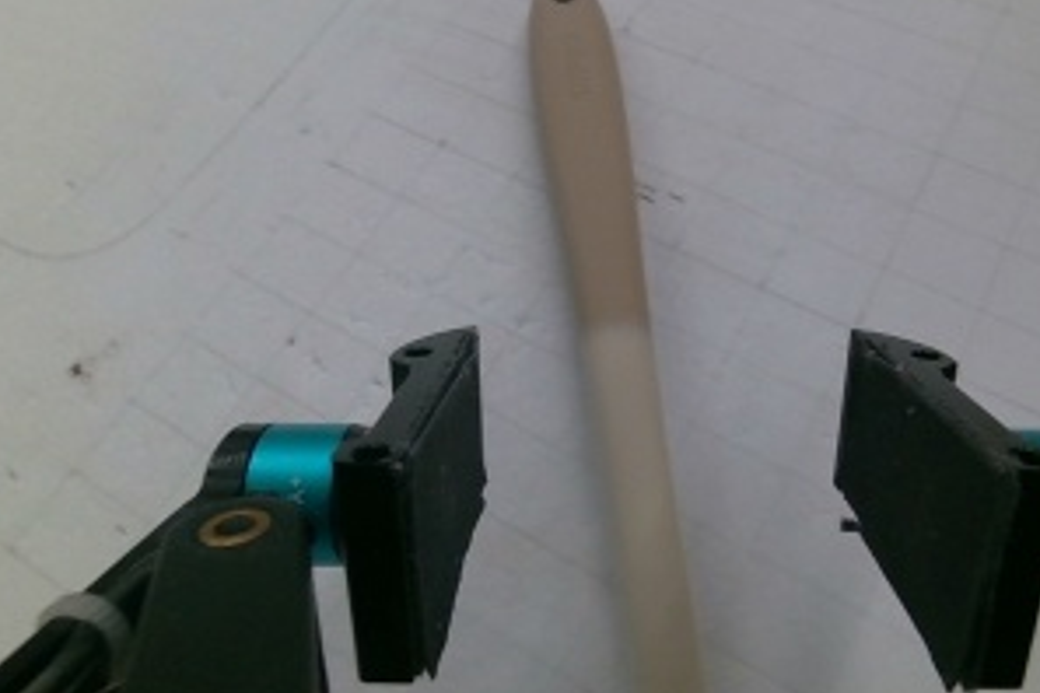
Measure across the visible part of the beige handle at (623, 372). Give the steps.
Actual span ~ 1.6 cm
Endpoints: (586, 378), (656, 368)
Span in the image = sqrt((656 - 586)**2 + (378 - 368)**2) = 71 px
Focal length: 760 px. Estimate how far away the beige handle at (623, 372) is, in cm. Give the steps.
Depth = focal length * actual span / span in the image = 760 * 1.6 / 71 = 17.1 cm
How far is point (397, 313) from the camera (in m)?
0.187
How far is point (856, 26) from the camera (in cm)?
22.0
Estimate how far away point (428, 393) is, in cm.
8.7
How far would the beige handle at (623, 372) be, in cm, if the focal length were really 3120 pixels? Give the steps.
Depth = focal length * actual span / span in the image = 3120 * 1.6 / 71 = 70.3 cm
